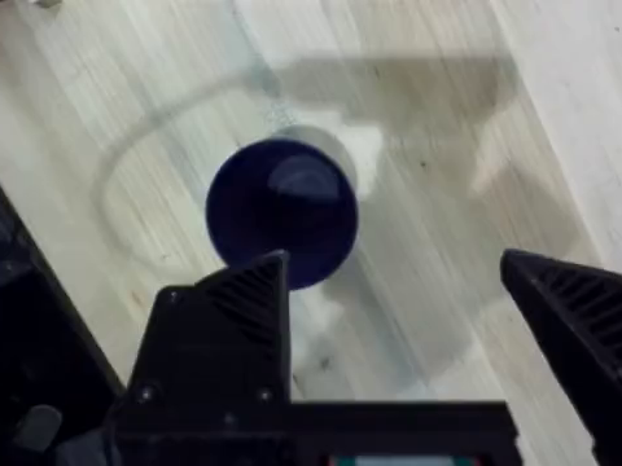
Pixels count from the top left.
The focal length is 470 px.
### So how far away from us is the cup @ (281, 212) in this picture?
Looks like 12.9 inches.

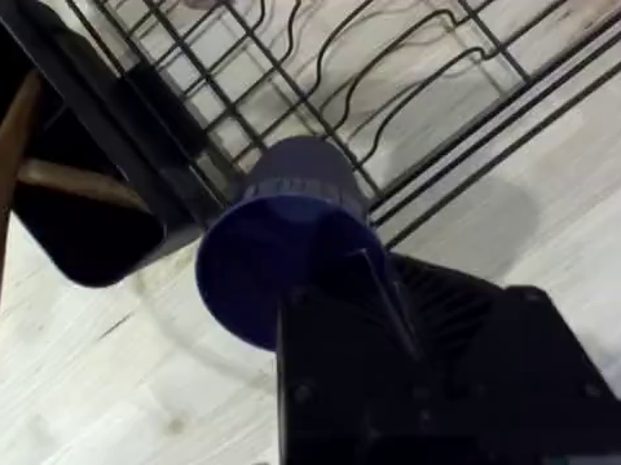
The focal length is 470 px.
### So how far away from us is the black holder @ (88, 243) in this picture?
Looks like 8.8 inches.

